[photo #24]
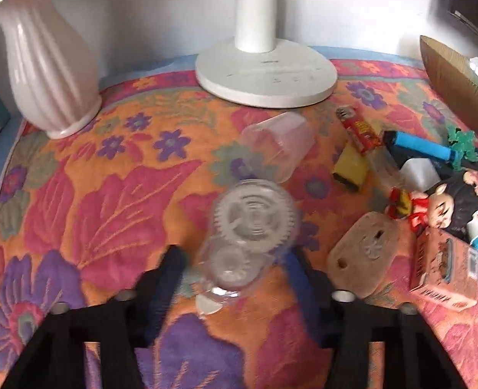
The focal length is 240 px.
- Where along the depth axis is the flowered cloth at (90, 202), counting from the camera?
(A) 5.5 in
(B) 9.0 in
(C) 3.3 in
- (A) 5.5 in
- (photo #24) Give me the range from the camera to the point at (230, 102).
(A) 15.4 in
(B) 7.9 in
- (B) 7.9 in
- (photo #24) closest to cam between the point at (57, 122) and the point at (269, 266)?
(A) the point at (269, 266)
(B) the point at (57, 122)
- (A) the point at (269, 266)
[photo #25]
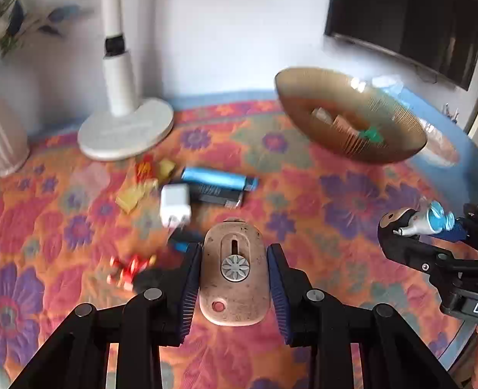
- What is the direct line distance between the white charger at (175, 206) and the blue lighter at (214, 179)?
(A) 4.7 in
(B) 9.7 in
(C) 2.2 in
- (C) 2.2 in
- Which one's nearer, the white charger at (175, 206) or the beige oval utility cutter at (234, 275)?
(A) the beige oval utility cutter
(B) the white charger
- (A) the beige oval utility cutter
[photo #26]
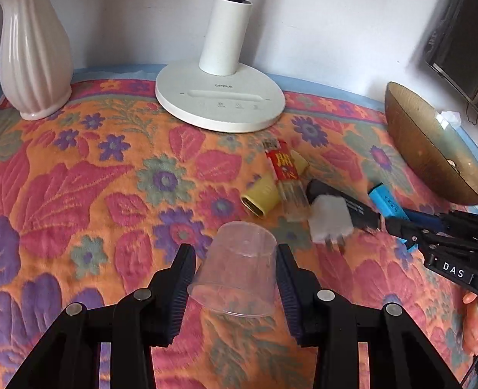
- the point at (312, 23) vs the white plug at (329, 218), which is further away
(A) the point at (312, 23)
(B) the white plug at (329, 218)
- (A) the point at (312, 23)
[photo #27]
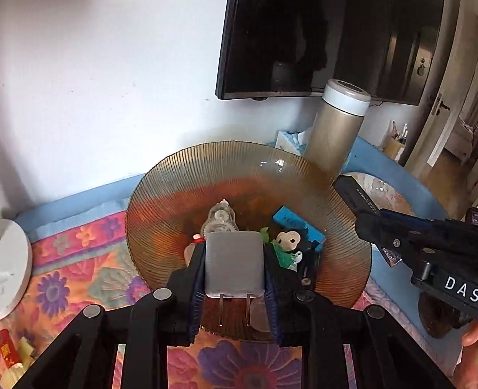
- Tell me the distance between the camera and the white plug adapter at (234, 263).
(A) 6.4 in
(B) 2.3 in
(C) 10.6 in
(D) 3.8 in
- (D) 3.8 in
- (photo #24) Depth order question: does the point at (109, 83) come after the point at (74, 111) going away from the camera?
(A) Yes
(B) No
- (A) Yes
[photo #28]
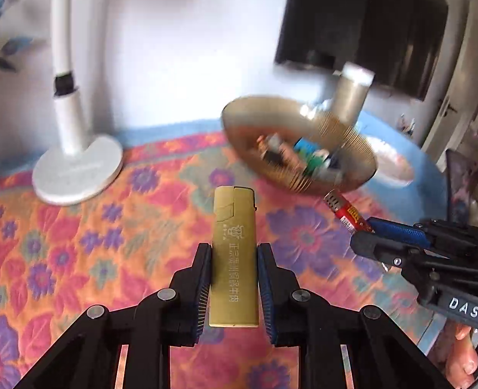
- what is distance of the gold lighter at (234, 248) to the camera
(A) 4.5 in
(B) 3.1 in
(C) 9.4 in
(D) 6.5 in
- (A) 4.5 in
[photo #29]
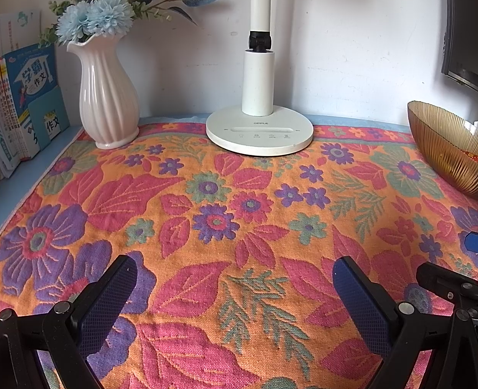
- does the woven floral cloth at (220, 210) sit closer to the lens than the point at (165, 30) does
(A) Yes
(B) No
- (A) Yes
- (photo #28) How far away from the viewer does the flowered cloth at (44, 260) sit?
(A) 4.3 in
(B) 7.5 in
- (B) 7.5 in
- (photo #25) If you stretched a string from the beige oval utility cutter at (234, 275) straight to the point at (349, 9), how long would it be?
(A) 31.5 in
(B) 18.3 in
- (B) 18.3 in
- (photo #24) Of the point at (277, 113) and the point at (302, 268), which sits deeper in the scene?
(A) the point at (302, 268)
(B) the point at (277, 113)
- (B) the point at (277, 113)
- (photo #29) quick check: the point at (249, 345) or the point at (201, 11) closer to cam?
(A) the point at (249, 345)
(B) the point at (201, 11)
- (A) the point at (249, 345)
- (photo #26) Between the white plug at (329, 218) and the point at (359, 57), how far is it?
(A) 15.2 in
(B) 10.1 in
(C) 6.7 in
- (A) 15.2 in
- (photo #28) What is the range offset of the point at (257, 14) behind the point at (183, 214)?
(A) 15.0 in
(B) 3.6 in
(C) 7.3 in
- (B) 3.6 in
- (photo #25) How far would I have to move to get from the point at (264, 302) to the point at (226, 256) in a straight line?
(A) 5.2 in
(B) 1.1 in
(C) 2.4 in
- (B) 1.1 in
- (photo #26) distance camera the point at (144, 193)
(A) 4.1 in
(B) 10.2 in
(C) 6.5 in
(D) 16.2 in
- (C) 6.5 in
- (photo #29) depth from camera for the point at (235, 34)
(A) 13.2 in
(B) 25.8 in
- (A) 13.2 in
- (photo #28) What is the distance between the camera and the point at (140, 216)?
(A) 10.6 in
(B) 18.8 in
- (A) 10.6 in
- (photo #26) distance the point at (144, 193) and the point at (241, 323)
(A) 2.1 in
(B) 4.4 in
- (B) 4.4 in
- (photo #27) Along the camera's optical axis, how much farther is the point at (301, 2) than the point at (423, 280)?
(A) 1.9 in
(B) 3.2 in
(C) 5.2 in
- (C) 5.2 in
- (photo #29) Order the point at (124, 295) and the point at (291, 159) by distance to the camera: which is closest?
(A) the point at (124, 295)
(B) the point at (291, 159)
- (A) the point at (124, 295)
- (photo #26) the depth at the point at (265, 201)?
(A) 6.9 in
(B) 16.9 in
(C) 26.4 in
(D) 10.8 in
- (A) 6.9 in
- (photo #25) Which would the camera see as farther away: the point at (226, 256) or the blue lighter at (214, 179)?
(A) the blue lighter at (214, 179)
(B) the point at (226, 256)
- (A) the blue lighter at (214, 179)
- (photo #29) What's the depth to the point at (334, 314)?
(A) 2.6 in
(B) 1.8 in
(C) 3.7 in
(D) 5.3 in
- (D) 5.3 in
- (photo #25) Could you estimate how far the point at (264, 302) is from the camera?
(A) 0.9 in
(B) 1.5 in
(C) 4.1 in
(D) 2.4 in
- (C) 4.1 in
